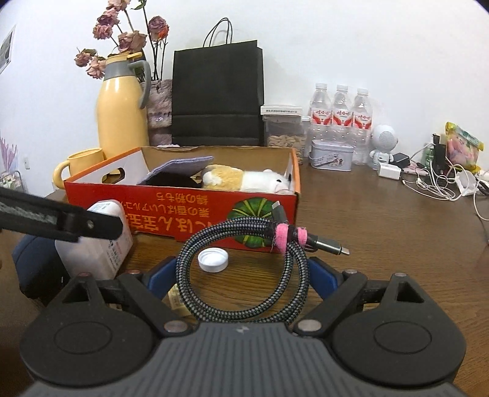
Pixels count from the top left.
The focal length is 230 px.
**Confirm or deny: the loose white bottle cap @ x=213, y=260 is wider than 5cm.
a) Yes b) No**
b)

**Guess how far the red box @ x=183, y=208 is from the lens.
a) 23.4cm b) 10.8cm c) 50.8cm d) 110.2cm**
a)

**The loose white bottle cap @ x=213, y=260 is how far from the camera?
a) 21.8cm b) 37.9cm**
a)

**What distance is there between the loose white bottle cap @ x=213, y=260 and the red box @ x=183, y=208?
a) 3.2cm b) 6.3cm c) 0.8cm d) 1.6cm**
b)

